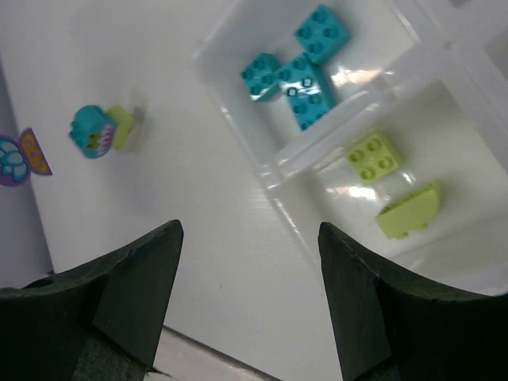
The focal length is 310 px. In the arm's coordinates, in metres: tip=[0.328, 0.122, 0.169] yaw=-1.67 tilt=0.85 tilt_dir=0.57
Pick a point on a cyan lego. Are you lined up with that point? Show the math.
Cyan lego: pixel (321, 35)
Spot straight below the gripper: (356, 175)
Error right in the picture ≈ -0.026 m
Error up in the picture ≈ 0.110 m
Picture right, in the arm's axes = (cos(yaw), sin(yaw)) = (cos(-1.67), sin(-1.67)) = (-0.099, -0.995)
Picture up, in the arm's axes = (-sin(yaw), cos(yaw)) = (0.995, -0.099)
Move = error right × picture right + error up × picture up = -0.026 × (-0.099, -0.995) + 0.110 × (0.995, -0.099) = (0.112, 0.015) m
New position = tip + move = (0.328, 0.122) + (0.112, 0.015) = (0.440, 0.137) m
Length of the move = √(0.112² + 0.015²) = 0.113 m
Lined up (within 0.02 m)? 0.113 ≥ 0.02, so no
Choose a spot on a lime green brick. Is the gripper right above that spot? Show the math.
Lime green brick: pixel (373, 158)
Spot straight below the gripper: (356, 175)
Error right in the picture ≈ 0.019 m
Error up in the picture ≈ 0.019 m
Picture right, in the arm's axes = (cos(yaw), sin(yaw)) = (cos(-1.67), sin(-1.67)) = (-0.099, -0.995)
Picture up, in the arm's axes = (-sin(yaw), cos(yaw)) = (0.995, -0.099)
Move = error right × picture right + error up × picture up = 0.019 × (-0.099, -0.995) + 0.019 × (0.995, -0.099) = (0.017, -0.021) m
New position = tip + move = (0.328, 0.122) + (0.017, -0.021) = (0.345, 0.101) m
Length of the move = √(0.017² + (-0.021)²) = 0.027 m
Lined up (within 0.02 m)? 0.027 ≥ 0.02, so no
